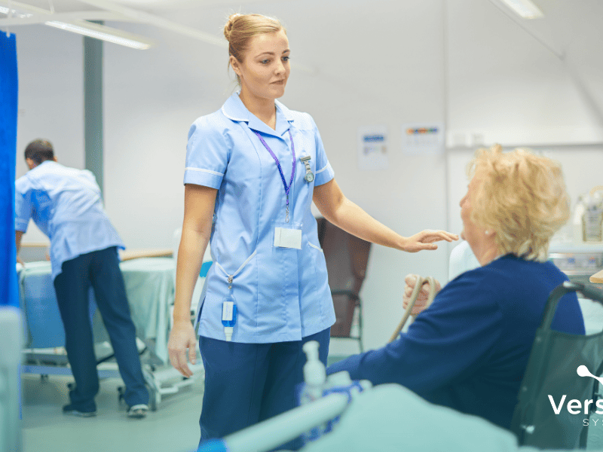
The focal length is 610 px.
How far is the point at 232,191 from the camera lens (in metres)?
1.45

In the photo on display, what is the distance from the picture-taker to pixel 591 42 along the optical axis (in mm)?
4331

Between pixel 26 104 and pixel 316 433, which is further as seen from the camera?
pixel 26 104

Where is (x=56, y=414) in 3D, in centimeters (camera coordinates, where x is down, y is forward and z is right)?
(105, 343, -137)

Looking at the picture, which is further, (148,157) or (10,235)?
(148,157)

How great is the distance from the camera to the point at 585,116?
440cm

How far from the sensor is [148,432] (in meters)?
3.13

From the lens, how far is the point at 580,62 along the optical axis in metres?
4.36

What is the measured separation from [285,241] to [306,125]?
1.16 ft

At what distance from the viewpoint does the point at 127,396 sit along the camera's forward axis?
340 cm

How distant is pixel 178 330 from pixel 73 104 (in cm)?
456

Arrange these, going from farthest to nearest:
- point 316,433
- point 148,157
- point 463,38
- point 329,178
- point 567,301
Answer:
1. point 148,157
2. point 463,38
3. point 329,178
4. point 567,301
5. point 316,433

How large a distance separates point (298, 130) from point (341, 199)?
263 millimetres

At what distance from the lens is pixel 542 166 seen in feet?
3.47

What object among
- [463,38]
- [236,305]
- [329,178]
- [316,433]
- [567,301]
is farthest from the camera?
[463,38]

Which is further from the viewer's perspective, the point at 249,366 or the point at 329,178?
the point at 329,178

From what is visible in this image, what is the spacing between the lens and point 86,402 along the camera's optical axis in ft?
11.2

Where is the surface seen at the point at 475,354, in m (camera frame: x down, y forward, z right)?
(0.21, 0.97, 0.28)

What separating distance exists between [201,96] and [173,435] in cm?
308

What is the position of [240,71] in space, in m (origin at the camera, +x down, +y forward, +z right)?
(-0.38, 1.49, -0.15)

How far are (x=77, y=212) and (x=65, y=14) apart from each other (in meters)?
1.08

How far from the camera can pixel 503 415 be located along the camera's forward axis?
0.99 m

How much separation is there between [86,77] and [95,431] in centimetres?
334
